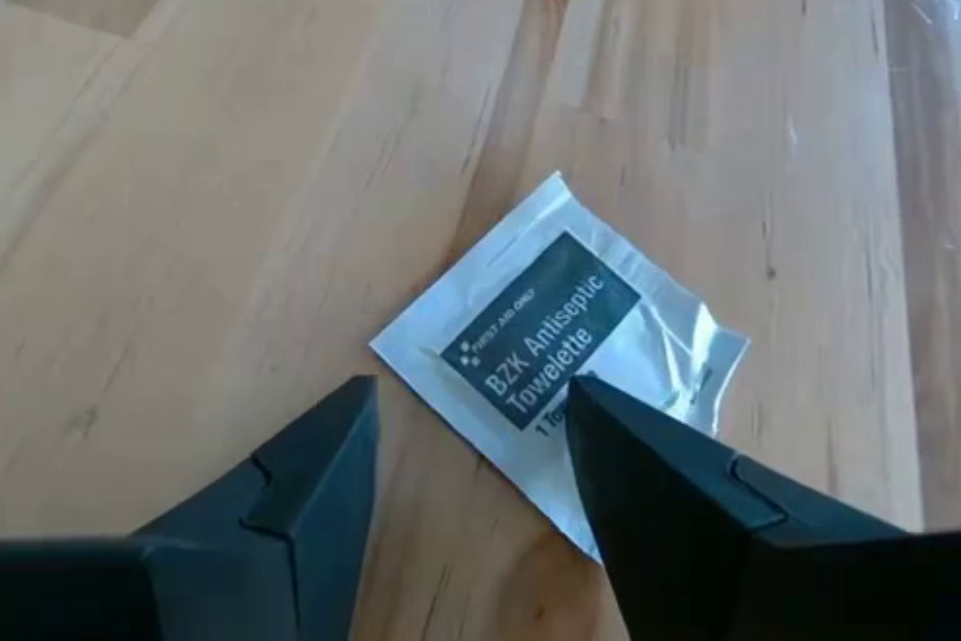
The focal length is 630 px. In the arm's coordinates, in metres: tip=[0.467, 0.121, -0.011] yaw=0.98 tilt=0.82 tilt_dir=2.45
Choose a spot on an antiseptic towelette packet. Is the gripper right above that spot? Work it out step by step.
Antiseptic towelette packet: pixel (560, 354)
Going straight down, the gripper lands at: (481, 400)
Gap right in the image ≈ 0.013 m
Gap up in the image ≈ 0.008 m
Image right, in the arm's axes = (cos(yaw), sin(yaw)) = (cos(0.98), sin(0.98)) = (0.557, 0.830)
Image up, in the arm's axes = (-sin(yaw), cos(yaw)) = (-0.830, 0.557)
Move = gap right × image right + gap up × image up = 0.013 × (0.557, 0.830) + 0.008 × (-0.830, 0.557) = (0.001, 0.015) m
Target = tip + move = (0.467, 0.121) + (0.001, 0.015) = (0.468, 0.136) m
Distance to move = √(0.001² + 0.015²) = 0.015 m
Lined up (within 0.02 m)? 0.015 < 0.02, so yes
